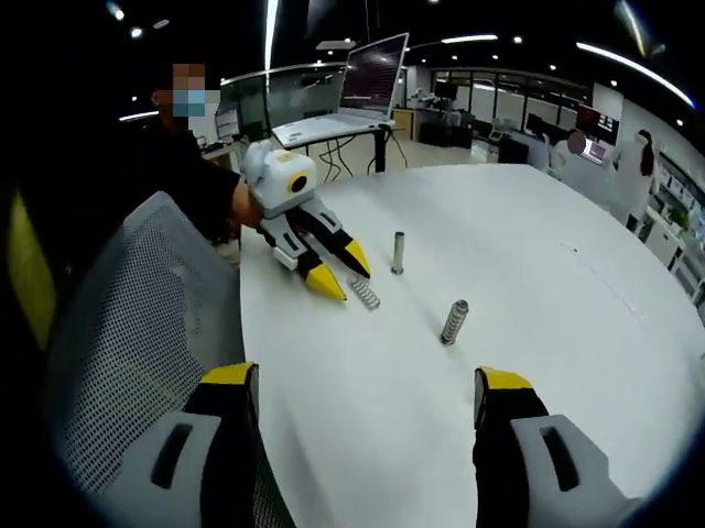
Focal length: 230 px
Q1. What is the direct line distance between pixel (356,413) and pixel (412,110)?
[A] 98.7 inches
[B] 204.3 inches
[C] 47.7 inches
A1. [B] 204.3 inches

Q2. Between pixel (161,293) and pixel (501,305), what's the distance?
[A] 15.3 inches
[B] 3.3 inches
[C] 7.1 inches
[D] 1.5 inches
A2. [A] 15.3 inches

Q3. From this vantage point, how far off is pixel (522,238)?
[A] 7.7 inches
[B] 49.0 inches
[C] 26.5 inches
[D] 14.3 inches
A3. [D] 14.3 inches

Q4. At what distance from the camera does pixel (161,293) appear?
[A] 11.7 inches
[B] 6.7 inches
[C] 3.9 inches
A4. [B] 6.7 inches

